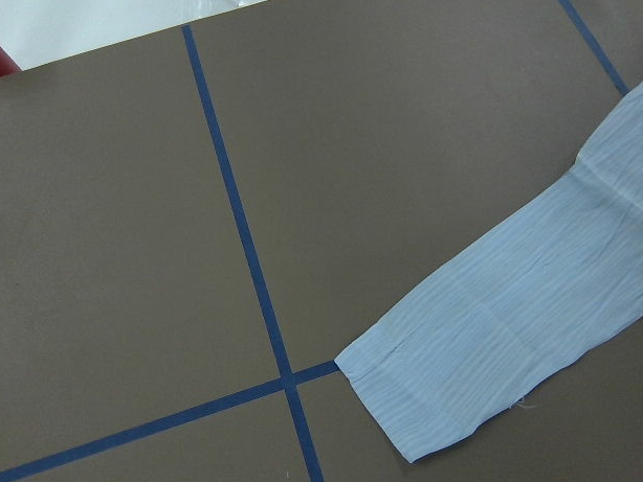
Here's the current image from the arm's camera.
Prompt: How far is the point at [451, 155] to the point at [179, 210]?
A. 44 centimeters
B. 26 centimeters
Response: B.

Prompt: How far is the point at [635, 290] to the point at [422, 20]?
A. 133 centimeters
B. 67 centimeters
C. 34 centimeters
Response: C.

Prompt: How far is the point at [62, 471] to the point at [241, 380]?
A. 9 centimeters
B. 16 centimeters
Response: B.

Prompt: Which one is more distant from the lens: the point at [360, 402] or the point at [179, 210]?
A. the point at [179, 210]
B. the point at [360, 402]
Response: A.

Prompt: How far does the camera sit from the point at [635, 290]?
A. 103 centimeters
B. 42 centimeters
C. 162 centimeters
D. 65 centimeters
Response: B.

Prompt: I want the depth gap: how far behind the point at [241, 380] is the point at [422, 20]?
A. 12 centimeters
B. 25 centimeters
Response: A.

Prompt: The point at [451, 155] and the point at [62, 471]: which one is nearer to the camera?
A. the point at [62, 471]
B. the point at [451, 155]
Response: A.

